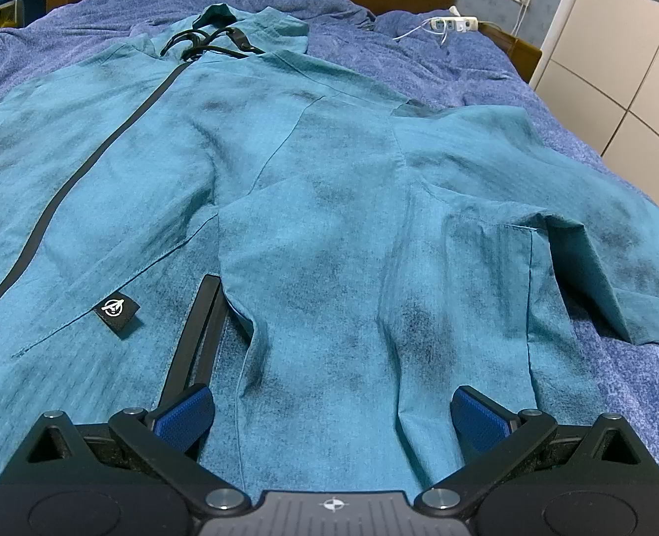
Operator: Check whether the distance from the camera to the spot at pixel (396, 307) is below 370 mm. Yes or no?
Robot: yes
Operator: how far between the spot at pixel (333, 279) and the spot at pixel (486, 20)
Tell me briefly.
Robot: Estimated: 1992 mm.
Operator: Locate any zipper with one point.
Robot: (59, 195)
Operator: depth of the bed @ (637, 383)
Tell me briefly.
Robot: 162 mm.
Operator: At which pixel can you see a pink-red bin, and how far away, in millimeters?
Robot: I can't see the pink-red bin here.
